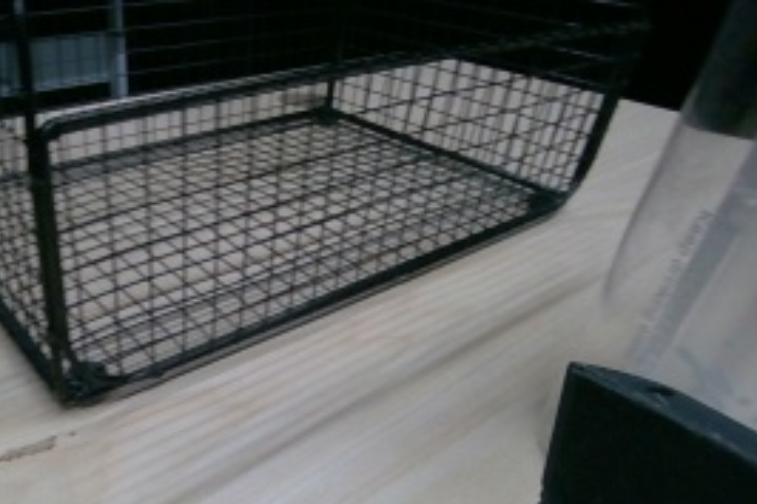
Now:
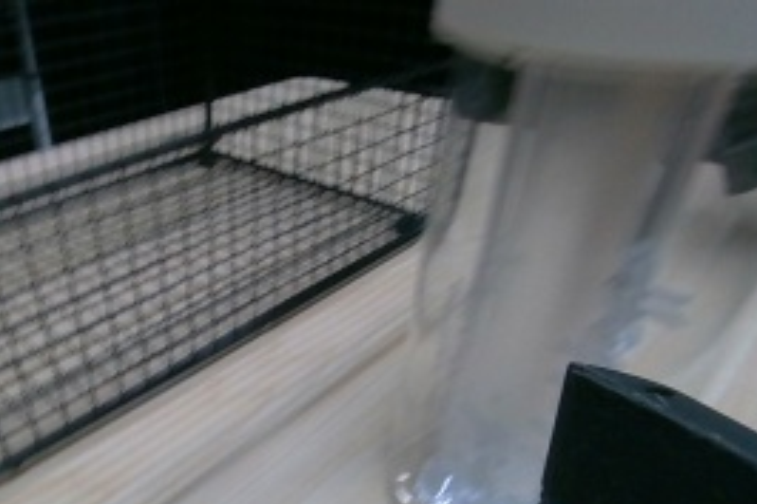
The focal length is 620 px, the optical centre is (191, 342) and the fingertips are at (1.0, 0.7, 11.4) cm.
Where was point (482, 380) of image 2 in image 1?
[709, 323]
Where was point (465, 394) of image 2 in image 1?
[682, 337]
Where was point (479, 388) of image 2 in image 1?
[702, 332]
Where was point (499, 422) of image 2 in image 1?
[718, 371]
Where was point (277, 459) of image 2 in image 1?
[422, 402]
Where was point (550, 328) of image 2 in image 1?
out of view
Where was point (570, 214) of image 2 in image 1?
out of view
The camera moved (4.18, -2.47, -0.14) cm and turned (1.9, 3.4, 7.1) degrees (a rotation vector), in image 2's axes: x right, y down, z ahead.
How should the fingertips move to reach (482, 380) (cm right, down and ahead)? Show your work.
Same point in image 1: (709, 323)
Lens distortion: small
Corrected for the turn = (709, 323) rotated by (-1.9, -3.4, -7.1) degrees = (644, 285)
Shift in x = 644 - 482 = 162 px
Pixels from centre = 644 - 191 = 453 px
Depth = (focal length * move right - pixels from centre * move ahead) / shift = (620 * 4.18 - 453 * (-0.14)) / 162 = (2591.6 - (-63.42)) / 162 = 2655.02 / 162 = 16.4 cm
Right of the camera = (x - centre x) * depth / focal length = (482 - 191) * 16.4 / 620 = 7.7 cm
Down from the camera = (y - centre y) * depth / focal length = (380 - 342) * 16.4 / 620 = 1.0 cm
Offset = (right, down, depth) - fingertips = (7.7, 1.0, 16.4) - (1.0, 0.7, 11.4) = (6.7, 0.3, 5.0) cm
Between the fingers? no
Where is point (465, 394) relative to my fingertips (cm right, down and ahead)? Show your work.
Same point in image 1: (682, 337)
Lens distortion: small
Corrected for the turn = (682, 337) rotated by (-1.9, -3.4, -7.1) degrees = (621, 302)
Shift in x = 621 - 465 = 156 px
Pixels from centre = 621 - 191 = 430 px
Depth = (focal length * move right - pixels from centre * move ahead) / shift = (620 * 4.18 - 430 * (-0.14)) / 156 = (2591.6 - (-60.2)) / 156 = 2651.8 / 156 = 17.0 cm
Right of the camera = (x - centre x) * depth / focal length = (465 - 191) * 17.0 / 620 = 7.5 cm
Down from the camera = (y - centre y) * depth / focal length = (394 - 342) * 17.0 / 620 = 1.4 cm
Offset = (right, down, depth) - fingertips = (7.5, 1.4, 17.0) - (1.0, 0.7, 11.4) = (6.5, 0.7, 5.6) cm
Between the fingers? no
